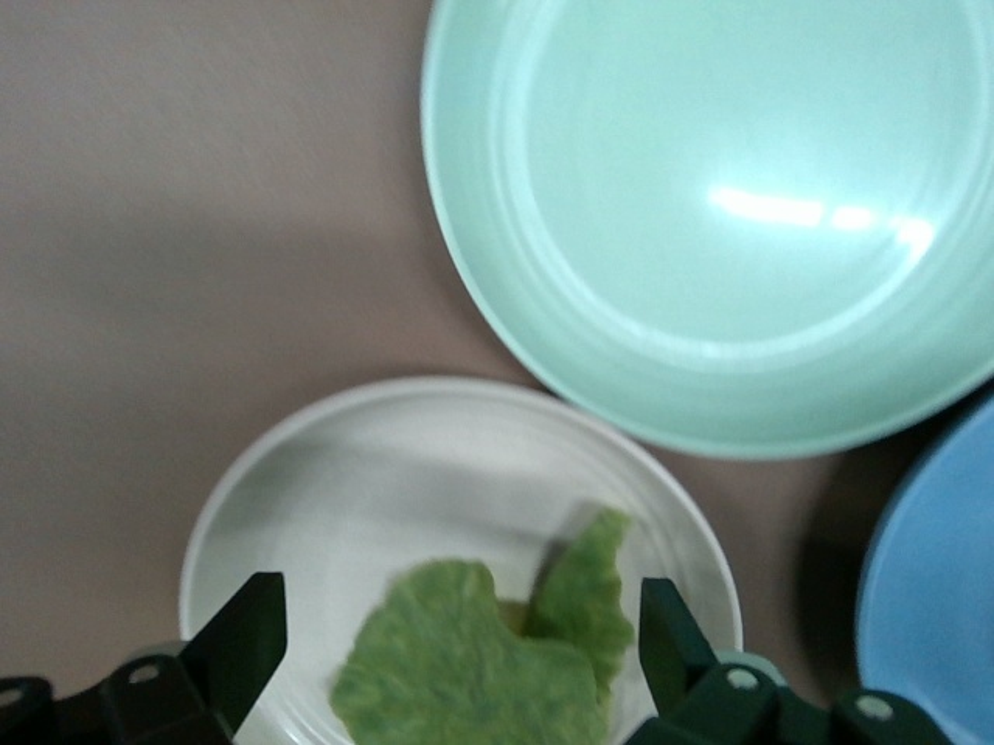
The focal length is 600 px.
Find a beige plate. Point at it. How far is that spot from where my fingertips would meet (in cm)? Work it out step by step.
Where the fingertips would meet: at (464, 606), depth ≈ 16.4 cm
Beige plate: at (359, 467), depth ≈ 21.3 cm
Forward = object depth − fingertip depth = 21.3 − 16.4 = 4.9 cm
Right of the fingertips ≈ -4.0 cm
Down from the fingertips ≈ -3.1 cm
Straight-line distance = √(forward² + right² + down²) = √(4.9² + (-4.0)² + (-3.1)²) = 7.0 cm
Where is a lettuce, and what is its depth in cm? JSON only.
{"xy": [468, 660], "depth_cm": 22.4}
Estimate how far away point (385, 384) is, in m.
0.216
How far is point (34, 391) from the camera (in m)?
0.227
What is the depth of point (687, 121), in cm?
18.3
